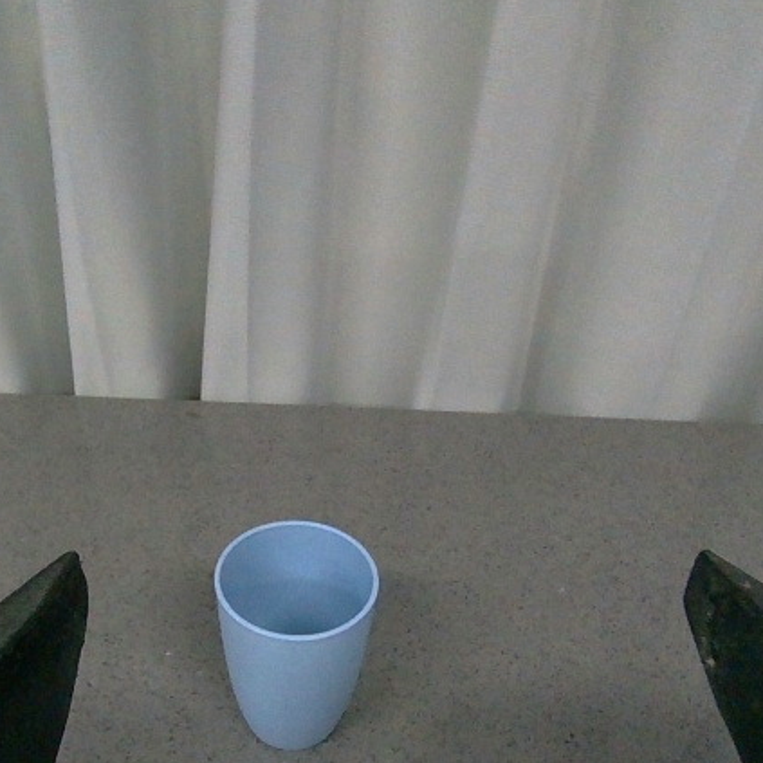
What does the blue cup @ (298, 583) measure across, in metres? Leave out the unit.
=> 0.067
